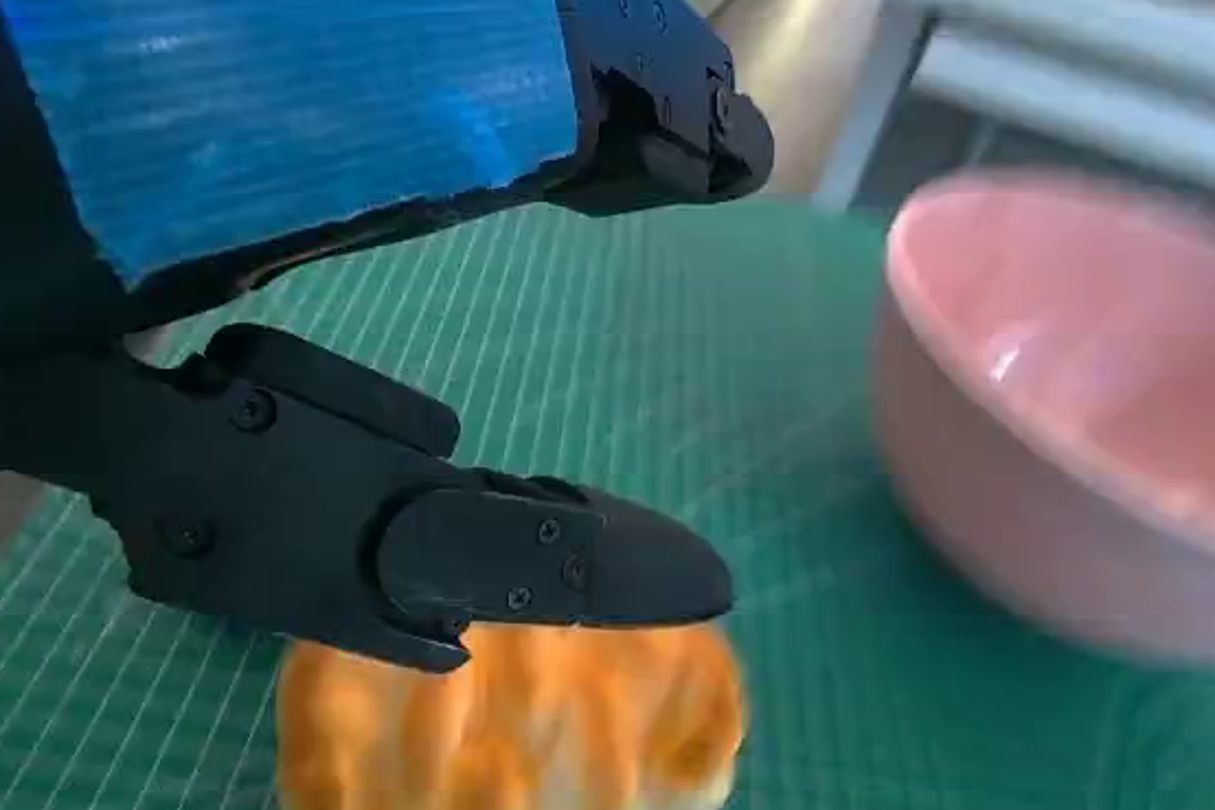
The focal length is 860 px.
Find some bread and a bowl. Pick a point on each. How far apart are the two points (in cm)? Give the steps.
Bread: at (516, 758), depth ≈ 18.2 cm
Bowl: at (1106, 429), depth ≈ 35.5 cm
Gap in the image plane ≈ 23.8 cm
Depth gap = 35.5 − 18.2 = 17.3 cm
Straight-line distance = √(gap in the image plane² + depth gap²) = √(23.8² + 17.3²) = 29.4 cm
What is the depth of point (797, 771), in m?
0.240
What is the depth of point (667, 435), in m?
0.333
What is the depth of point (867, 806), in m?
0.236
